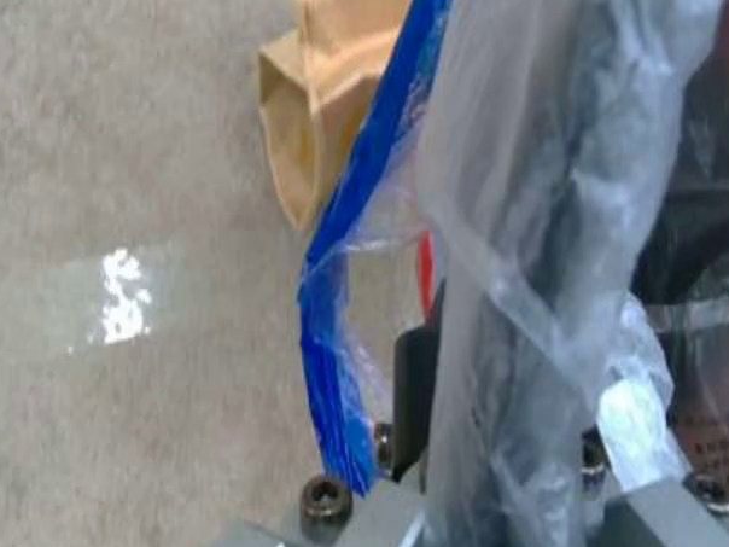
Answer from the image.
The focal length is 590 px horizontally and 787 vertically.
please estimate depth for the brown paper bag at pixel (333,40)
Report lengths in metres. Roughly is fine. around 0.31 metres
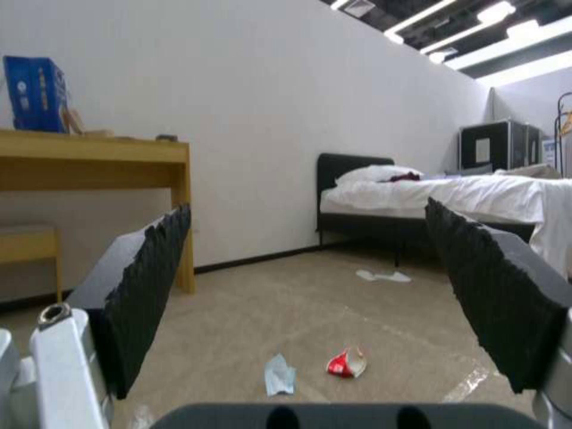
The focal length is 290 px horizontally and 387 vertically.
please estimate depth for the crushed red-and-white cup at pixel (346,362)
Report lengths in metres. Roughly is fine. around 1.07 metres
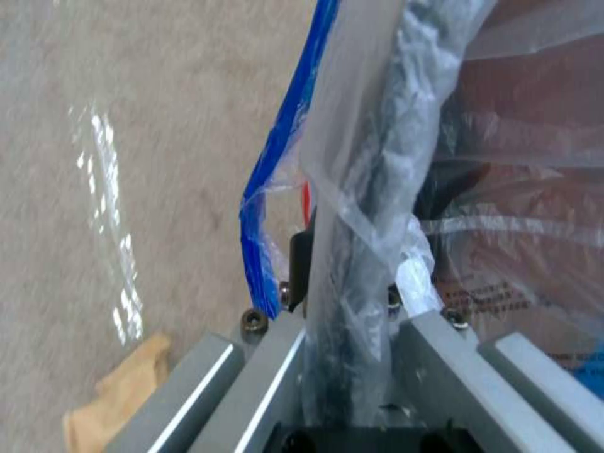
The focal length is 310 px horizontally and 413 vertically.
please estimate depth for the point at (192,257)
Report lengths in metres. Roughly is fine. around 0.41 metres
